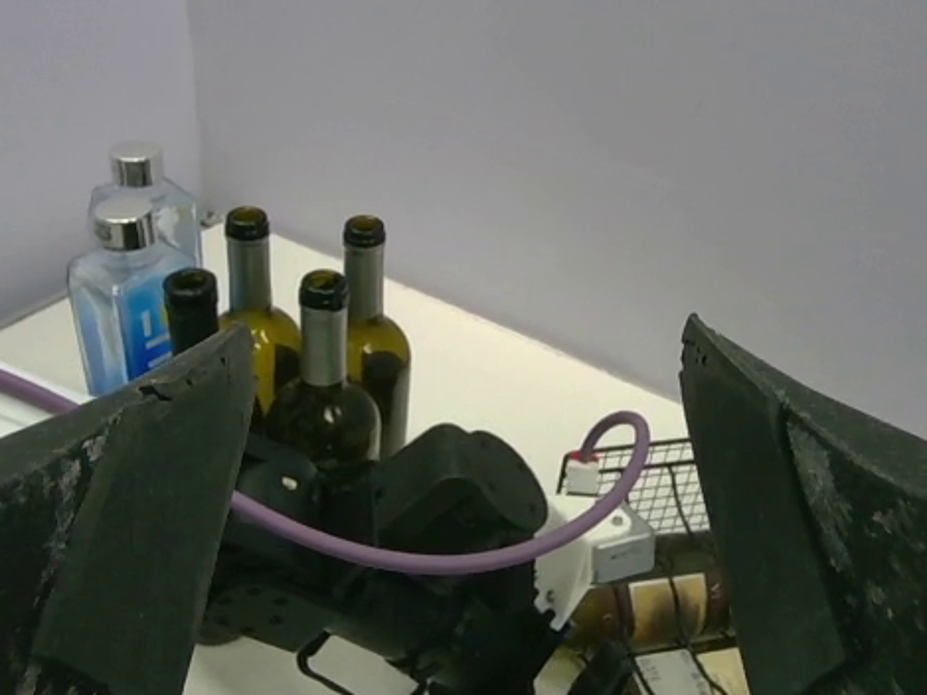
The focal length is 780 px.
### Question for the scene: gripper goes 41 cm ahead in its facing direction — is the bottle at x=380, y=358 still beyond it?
no

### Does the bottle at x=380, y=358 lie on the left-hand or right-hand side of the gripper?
left

